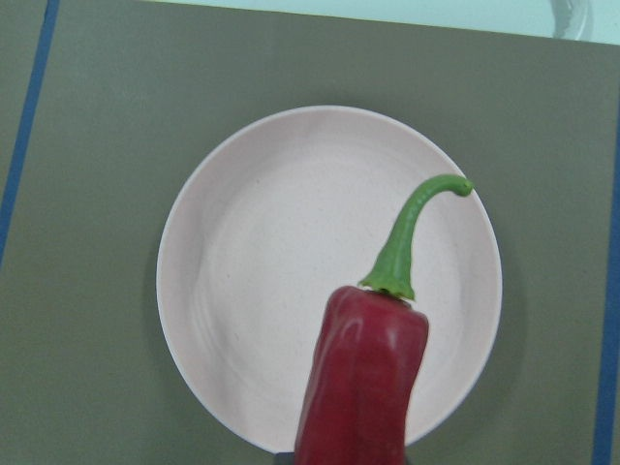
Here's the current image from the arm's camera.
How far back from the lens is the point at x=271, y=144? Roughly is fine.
28 centimetres
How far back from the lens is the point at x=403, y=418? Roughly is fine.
12 centimetres
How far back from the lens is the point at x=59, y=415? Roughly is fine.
30 centimetres
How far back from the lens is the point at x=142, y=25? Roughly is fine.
33 centimetres
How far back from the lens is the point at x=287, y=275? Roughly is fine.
29 centimetres
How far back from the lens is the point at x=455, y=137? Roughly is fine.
29 centimetres
